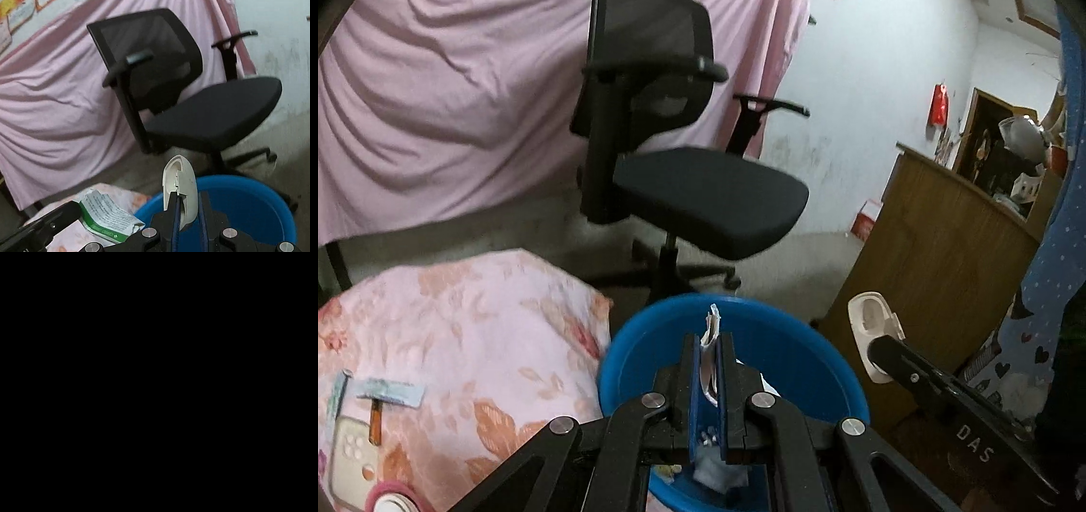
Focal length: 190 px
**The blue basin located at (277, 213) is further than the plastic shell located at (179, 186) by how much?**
8.3 centimeters

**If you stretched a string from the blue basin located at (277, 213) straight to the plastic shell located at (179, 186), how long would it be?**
19.3 centimeters

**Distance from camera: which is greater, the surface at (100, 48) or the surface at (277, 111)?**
the surface at (277, 111)

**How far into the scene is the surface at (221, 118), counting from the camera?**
44.4 centimeters

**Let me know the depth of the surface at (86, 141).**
107.6 centimeters

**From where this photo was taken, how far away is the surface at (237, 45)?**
89.0 centimeters

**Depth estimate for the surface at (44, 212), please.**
37.8 centimeters

